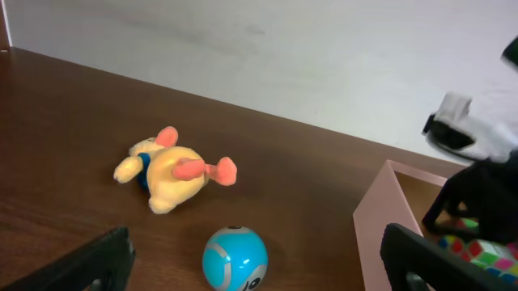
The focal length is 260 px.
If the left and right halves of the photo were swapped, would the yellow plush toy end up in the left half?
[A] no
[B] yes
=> A
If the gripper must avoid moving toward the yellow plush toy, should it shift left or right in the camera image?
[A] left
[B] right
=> B
